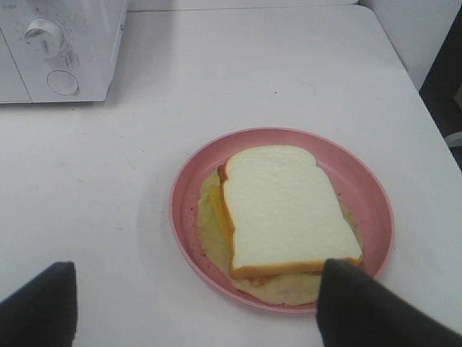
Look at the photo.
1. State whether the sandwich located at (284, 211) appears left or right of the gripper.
right
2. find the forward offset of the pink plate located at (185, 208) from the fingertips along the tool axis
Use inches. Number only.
11.1
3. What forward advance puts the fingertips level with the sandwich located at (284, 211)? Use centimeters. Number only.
22.5
